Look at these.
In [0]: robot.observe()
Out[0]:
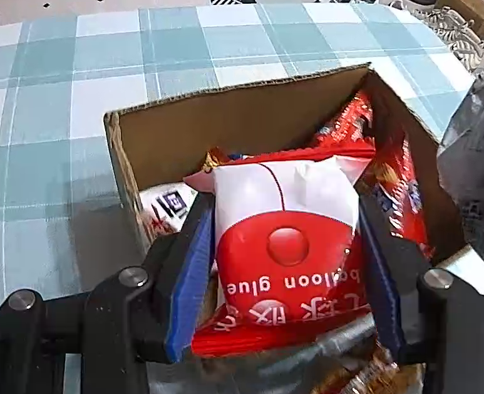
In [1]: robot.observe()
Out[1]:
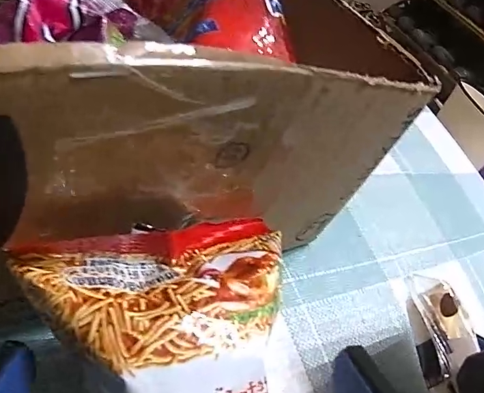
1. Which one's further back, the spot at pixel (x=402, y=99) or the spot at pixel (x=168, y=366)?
The farther one is the spot at pixel (x=402, y=99).
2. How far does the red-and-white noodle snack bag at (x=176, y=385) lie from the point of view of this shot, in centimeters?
Estimated at 8 cm.
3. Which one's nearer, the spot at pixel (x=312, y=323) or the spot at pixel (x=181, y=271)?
The spot at pixel (x=181, y=271) is nearer the lens.
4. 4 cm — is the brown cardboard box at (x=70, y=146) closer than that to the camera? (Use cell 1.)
No.
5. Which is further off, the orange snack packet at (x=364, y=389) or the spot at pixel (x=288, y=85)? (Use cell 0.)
It's the spot at pixel (x=288, y=85).
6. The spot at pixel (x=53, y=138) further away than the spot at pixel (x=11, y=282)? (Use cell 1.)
No.
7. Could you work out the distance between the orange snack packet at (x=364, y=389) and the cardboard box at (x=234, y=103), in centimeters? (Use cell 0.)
Just about 19 cm.
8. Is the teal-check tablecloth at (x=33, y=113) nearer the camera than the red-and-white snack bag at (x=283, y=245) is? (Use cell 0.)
No.
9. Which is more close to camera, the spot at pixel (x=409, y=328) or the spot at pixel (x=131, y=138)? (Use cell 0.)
The spot at pixel (x=409, y=328), by the look of it.
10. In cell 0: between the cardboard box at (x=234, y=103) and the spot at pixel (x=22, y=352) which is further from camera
Probably the cardboard box at (x=234, y=103).
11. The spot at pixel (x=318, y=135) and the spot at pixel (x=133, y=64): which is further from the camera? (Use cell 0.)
The spot at pixel (x=133, y=64), I'd say.
